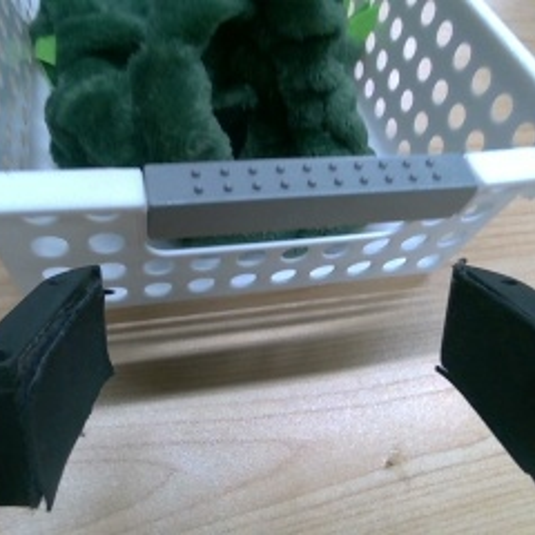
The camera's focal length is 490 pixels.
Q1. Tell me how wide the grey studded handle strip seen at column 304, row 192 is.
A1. Around 1.7 cm, I'd say.

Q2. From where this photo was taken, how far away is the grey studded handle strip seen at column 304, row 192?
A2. The camera is 10.7 cm from the grey studded handle strip seen at column 304, row 192.

